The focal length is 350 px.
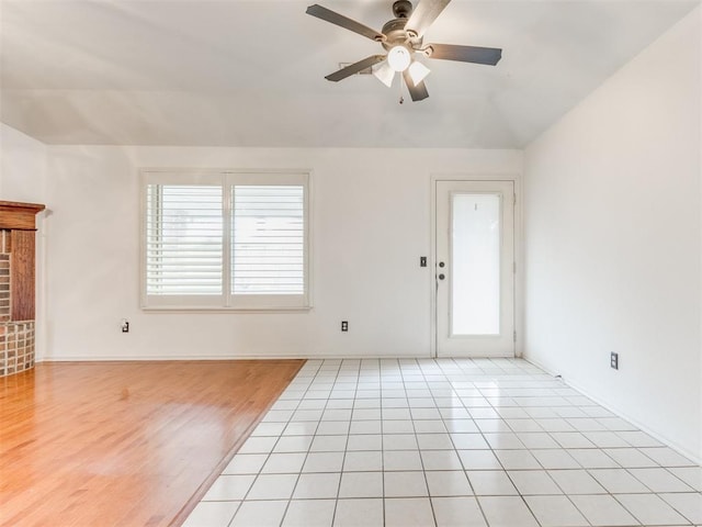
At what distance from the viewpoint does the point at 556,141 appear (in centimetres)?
329

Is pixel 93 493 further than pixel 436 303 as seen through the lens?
No

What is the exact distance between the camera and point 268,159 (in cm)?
398

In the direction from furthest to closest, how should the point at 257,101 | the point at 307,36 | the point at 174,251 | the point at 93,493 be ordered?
the point at 174,251, the point at 257,101, the point at 307,36, the point at 93,493

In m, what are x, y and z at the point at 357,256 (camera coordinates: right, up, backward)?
(0.07, 0.08, -3.98)

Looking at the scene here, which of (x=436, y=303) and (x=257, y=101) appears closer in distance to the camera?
(x=257, y=101)

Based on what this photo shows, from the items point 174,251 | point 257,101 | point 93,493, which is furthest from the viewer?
point 174,251

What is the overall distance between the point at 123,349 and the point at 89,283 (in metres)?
0.82

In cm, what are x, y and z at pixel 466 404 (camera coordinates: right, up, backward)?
(87, -106, -265)

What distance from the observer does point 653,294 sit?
86.1 inches

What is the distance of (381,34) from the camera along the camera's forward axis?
6.15ft

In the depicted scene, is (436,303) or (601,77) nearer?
(601,77)

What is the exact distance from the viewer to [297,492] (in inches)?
65.3

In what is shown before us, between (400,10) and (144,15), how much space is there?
1.60 meters

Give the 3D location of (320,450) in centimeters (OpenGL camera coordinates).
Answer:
(-17, -108, -202)

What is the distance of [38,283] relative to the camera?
3.83 meters

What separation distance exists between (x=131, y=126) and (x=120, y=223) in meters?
1.06

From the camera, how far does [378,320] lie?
157 inches

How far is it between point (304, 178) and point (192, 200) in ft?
4.22

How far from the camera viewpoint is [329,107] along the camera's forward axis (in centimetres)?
332

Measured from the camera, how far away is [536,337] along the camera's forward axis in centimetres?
369

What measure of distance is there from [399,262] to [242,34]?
257cm

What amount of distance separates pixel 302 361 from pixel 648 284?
3.07 meters
